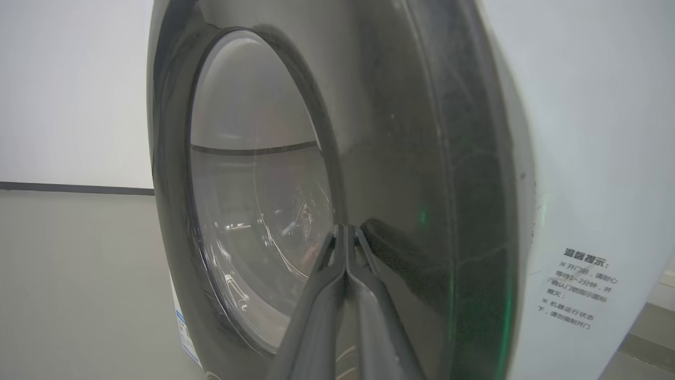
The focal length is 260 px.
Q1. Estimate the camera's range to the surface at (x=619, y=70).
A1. 10.6 centimetres.

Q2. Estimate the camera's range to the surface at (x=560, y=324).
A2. 13.3 centimetres.

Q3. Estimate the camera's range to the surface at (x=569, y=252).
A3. 12.6 centimetres.

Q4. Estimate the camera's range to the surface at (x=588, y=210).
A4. 12.0 centimetres.

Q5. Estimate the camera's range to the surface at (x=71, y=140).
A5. 101.7 centimetres.

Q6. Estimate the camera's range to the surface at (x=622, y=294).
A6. 11.6 centimetres.

